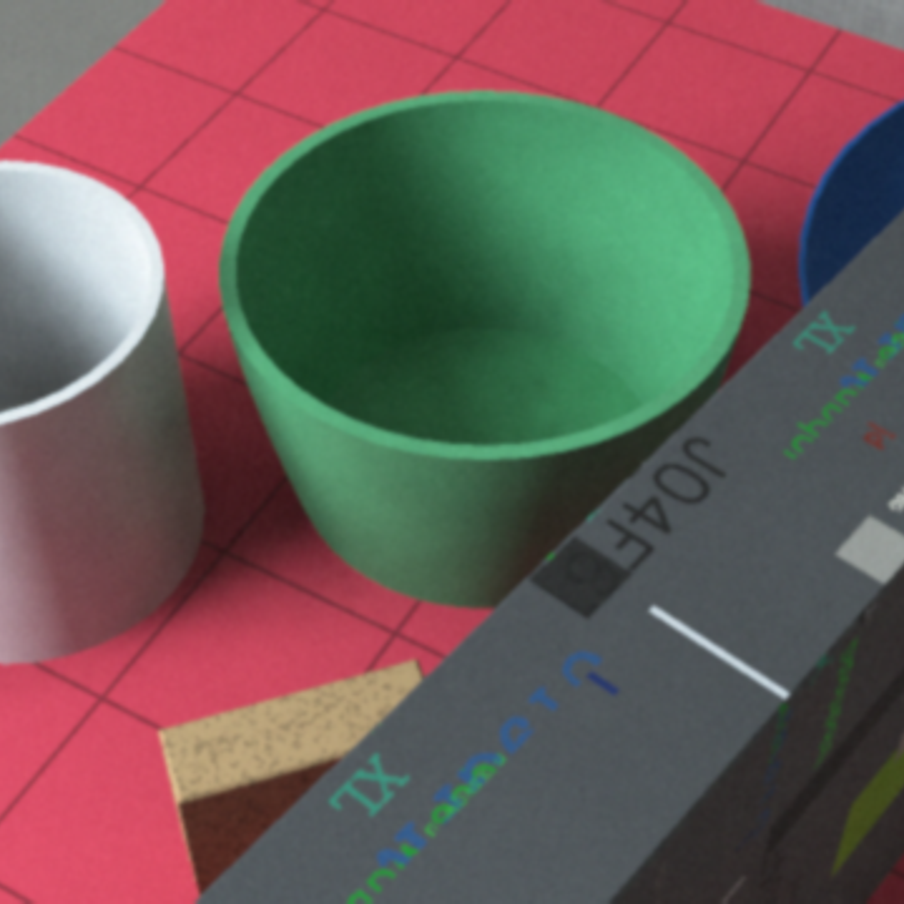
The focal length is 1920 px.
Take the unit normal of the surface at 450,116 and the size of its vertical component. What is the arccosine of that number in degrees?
84°
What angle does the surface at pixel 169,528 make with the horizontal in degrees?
90°
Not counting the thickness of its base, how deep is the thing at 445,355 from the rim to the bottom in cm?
7.5 cm
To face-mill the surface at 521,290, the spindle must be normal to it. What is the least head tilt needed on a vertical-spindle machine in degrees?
77°
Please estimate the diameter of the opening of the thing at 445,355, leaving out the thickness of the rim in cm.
12.6 cm
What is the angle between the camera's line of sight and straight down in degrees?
41°
